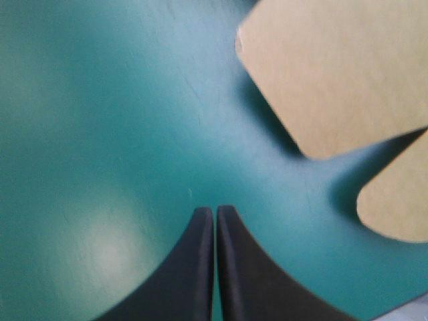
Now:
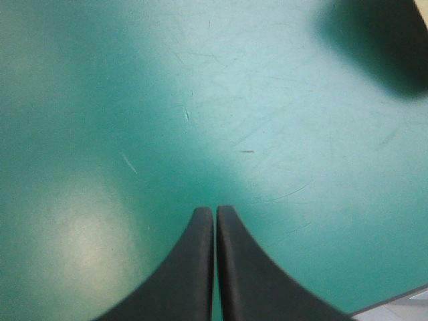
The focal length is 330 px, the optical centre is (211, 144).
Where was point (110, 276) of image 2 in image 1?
out of view
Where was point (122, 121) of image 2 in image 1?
[139, 206]
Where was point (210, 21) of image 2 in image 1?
[198, 117]
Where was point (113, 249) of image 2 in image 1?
hidden
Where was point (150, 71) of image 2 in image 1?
[155, 163]
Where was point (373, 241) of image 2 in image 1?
[349, 279]
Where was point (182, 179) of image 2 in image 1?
hidden
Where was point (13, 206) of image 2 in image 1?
[62, 284]
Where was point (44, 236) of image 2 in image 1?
[90, 305]
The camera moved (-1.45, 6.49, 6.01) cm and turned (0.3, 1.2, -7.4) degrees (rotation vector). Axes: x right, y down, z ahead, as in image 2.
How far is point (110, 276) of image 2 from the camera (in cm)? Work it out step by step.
Same point in image 1: out of view, so can't triangulate
Depth ~ 23.1 cm
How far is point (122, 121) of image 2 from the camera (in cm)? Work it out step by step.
Same point in image 1: (139, 206)
Lens distortion: small
Without the rotation = (139, 206) rotated by (-0.3, -1.2, 7.4) degrees = (124, 198)
Disparity in y = 198 - 121 = 77 px
Pixels from centre = 198 - 144 = 54 px
Depth = (focal length * move down - pixels from centre * move ahead) / disparity = (330 * 6.49 - 54 * 6.01) / 77 = (2141.7 - 324.54) / 77 = 1817.16 / 77 = 23.6 cm
